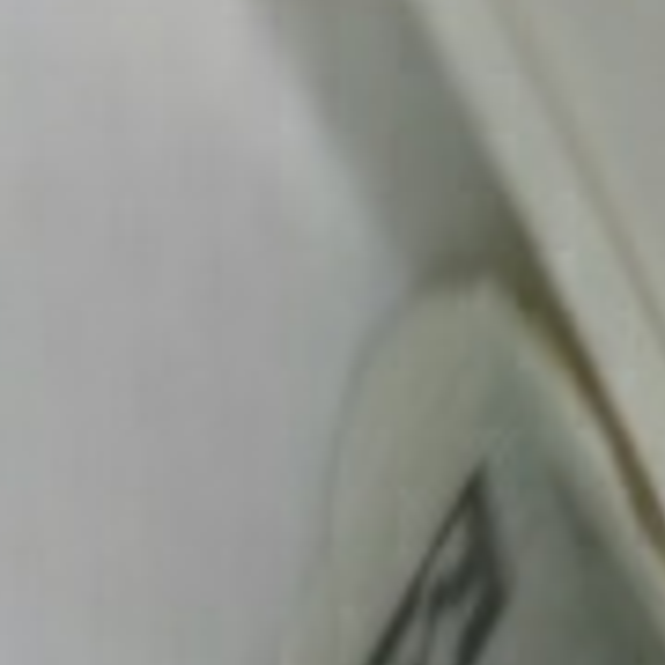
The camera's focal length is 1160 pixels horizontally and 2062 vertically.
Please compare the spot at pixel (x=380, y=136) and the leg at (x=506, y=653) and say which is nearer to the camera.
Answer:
The leg at (x=506, y=653) is nearer.
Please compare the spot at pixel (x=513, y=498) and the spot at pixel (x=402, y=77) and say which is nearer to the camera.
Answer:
The spot at pixel (x=513, y=498) is nearer.
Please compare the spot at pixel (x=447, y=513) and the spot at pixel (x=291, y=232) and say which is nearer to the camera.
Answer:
The spot at pixel (x=447, y=513) is nearer.
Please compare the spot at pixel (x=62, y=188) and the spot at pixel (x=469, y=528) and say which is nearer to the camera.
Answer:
The spot at pixel (x=469, y=528) is nearer.
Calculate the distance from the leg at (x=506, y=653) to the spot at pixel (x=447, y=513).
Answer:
Approximately 0.03 m.
